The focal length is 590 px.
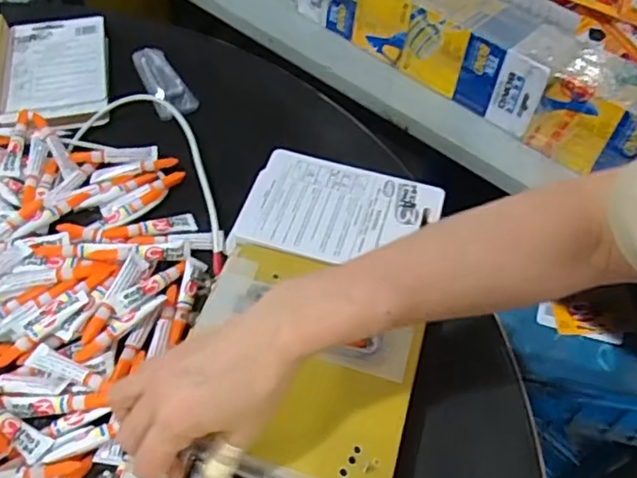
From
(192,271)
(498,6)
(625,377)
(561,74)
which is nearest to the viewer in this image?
(192,271)

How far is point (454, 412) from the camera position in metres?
0.46

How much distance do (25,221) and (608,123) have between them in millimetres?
552

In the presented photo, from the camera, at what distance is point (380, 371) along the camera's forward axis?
1.422 ft

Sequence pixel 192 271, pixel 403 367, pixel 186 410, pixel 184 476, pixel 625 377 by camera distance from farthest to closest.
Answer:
1. pixel 625 377
2. pixel 192 271
3. pixel 403 367
4. pixel 184 476
5. pixel 186 410

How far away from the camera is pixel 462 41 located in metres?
0.63

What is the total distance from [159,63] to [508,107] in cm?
39.2

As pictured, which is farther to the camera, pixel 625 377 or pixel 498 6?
pixel 625 377

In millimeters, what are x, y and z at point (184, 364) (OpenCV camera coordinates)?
(-78, 73, 342)

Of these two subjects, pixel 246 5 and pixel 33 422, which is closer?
pixel 33 422

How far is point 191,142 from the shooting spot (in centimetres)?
59.2

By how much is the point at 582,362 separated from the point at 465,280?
1.930 ft

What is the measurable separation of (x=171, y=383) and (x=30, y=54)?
0.53m

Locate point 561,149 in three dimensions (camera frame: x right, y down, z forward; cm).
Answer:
(25.0, -9.2, 61.6)

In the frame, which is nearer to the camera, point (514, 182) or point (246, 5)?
point (514, 182)

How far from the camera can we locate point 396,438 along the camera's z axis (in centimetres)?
41.0

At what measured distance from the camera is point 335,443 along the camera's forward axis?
0.41 meters

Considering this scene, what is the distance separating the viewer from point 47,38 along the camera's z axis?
0.71 metres

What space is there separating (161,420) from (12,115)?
0.44 m

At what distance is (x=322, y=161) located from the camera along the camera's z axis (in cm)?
56.2

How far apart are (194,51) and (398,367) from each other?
45.9cm

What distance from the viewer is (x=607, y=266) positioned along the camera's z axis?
357mm

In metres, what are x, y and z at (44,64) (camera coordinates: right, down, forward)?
(-0.319, -0.203, 0.676)
